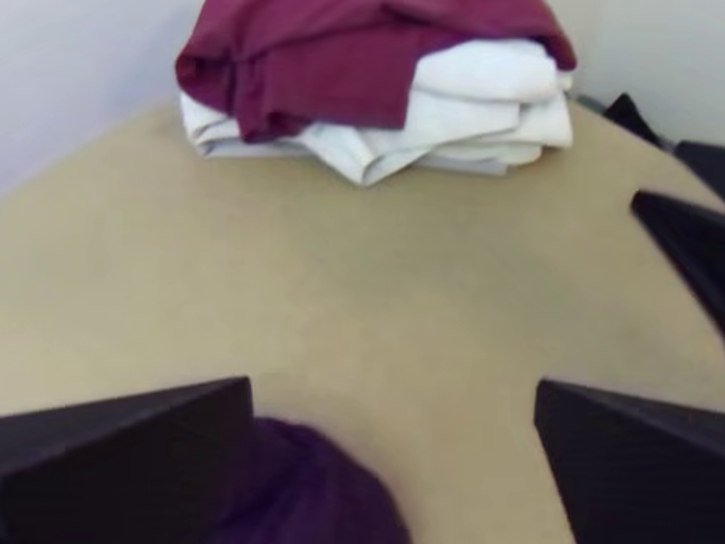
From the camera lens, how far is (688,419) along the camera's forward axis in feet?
0.220

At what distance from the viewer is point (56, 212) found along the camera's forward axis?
423 millimetres

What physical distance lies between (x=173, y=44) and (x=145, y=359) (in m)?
0.399

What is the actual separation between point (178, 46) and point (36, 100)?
0.178 meters

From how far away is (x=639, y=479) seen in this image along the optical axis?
7.0 centimetres

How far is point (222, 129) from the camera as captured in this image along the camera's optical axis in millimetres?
428

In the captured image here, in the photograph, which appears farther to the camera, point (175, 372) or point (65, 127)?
point (65, 127)

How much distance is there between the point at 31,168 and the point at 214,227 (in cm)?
27.6

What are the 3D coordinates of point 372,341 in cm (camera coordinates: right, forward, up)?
(0.6, 35.1, -4.3)

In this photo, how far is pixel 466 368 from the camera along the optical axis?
339 millimetres

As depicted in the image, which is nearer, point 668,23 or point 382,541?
point 382,541

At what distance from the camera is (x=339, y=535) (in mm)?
230

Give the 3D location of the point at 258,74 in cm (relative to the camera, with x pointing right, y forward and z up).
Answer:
(-7.5, 37.5, 13.9)

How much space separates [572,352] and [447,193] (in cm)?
16.2

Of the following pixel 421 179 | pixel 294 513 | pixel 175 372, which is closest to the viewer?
pixel 294 513

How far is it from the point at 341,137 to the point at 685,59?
149.6cm

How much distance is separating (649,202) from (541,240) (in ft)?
0.686

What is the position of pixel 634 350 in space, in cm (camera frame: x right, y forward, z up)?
(18.1, 34.3, -5.5)

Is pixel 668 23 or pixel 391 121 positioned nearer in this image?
pixel 391 121

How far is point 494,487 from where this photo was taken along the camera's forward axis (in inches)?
11.43

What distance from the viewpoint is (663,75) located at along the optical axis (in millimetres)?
1486

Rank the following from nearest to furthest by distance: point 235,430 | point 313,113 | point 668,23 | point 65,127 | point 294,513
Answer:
point 235,430
point 294,513
point 313,113
point 65,127
point 668,23

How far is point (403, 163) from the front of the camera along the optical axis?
43.1cm
